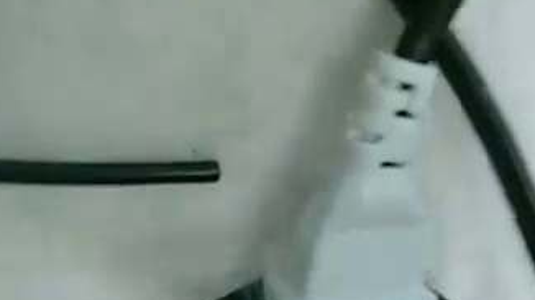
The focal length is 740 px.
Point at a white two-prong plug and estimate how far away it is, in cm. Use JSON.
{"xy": [348, 268], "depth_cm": 11.1}
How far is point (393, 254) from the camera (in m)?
0.112
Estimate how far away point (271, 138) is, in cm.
11.3
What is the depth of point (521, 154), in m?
0.114
